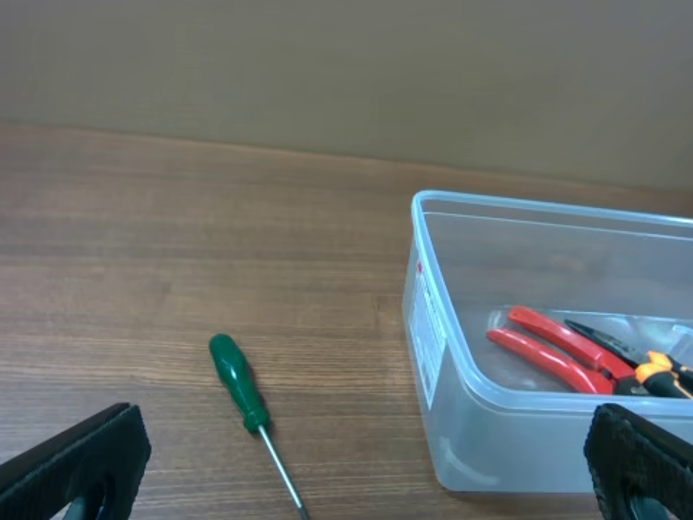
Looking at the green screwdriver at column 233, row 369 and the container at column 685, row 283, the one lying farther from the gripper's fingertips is the container.
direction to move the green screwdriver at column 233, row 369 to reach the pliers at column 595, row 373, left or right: right
